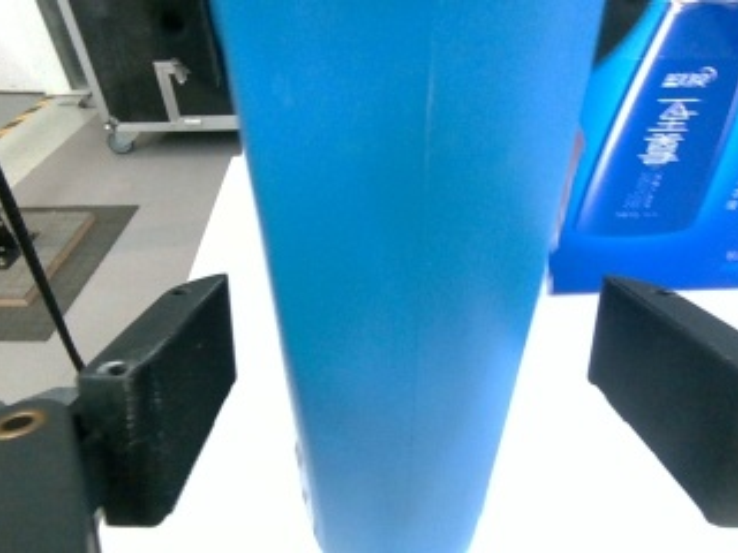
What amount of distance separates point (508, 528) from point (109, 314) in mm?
1346

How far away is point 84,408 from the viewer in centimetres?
6.6

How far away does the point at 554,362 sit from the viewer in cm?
26.7

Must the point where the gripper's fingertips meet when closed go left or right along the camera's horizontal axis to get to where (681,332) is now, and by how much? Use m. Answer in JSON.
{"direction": "right", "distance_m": 0.042}

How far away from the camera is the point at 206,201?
177.5 centimetres

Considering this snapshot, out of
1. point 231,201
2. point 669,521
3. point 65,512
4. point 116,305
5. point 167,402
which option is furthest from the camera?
point 116,305

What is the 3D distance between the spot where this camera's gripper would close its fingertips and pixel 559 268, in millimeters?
209

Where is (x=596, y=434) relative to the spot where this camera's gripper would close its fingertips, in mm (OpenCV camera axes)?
(98, 67, 121)

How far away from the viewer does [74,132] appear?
2.31 meters

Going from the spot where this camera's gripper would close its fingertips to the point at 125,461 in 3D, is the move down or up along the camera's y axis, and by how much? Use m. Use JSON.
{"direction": "down", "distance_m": 0.019}

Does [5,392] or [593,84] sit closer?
[593,84]

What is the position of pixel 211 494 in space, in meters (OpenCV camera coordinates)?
(-0.068, 0.094, 0.215)

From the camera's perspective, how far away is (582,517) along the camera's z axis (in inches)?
8.04

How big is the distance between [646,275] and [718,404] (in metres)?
0.25

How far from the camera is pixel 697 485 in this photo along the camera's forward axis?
0.08m

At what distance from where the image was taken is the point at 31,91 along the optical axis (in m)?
2.84

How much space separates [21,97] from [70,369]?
7.784 ft

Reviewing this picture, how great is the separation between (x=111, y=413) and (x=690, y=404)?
8.5 centimetres

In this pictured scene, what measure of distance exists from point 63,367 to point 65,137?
5.086 ft

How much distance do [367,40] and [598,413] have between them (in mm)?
233

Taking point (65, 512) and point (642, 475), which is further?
point (642, 475)

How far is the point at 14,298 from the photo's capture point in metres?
1.33

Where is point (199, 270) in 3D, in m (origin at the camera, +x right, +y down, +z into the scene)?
(-0.113, -0.004, 0.334)

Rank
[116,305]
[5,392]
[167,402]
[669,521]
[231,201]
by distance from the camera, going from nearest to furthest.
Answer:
[167,402] < [669,521] < [231,201] < [5,392] < [116,305]

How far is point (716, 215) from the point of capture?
0.891 ft

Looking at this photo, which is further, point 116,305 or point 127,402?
point 116,305

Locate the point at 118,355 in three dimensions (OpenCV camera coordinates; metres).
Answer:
(-0.036, 0.011, 0.071)
